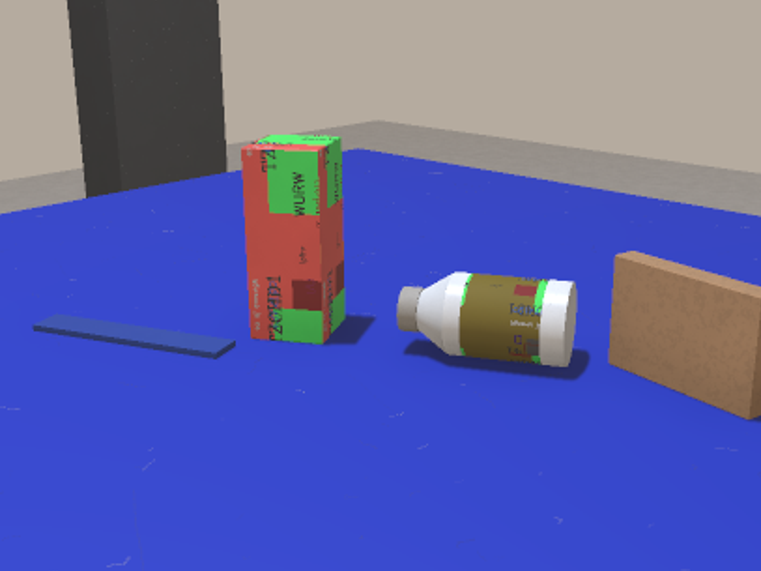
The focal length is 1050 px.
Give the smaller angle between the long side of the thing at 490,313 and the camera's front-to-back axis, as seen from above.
72°
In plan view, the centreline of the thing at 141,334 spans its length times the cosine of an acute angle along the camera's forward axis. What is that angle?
67°
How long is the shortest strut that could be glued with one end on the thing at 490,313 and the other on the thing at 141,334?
4 inches
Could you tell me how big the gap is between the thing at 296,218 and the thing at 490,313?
2 inches
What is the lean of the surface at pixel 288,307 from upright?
0°
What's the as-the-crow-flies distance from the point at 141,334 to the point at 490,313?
10 inches
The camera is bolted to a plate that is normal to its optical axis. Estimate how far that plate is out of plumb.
17°
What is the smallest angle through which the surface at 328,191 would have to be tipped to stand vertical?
0°
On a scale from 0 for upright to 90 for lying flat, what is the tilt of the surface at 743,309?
0°
